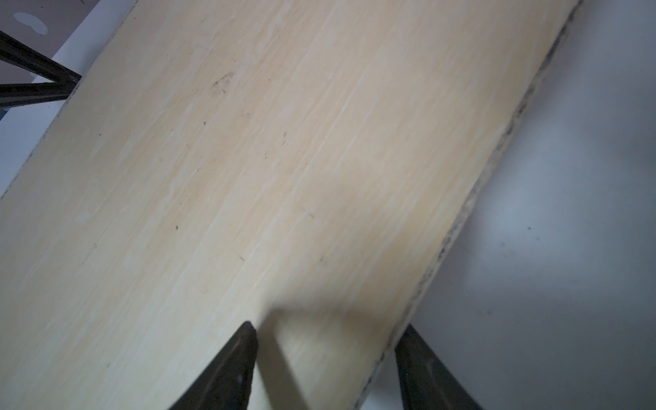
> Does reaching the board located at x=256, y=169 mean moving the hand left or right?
left
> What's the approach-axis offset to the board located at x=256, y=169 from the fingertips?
approx. 4.7cm
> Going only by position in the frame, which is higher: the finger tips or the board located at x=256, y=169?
the board located at x=256, y=169
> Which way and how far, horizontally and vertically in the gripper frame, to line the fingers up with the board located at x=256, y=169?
left 3.6cm, up 5.0cm
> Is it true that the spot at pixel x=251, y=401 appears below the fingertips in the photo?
yes
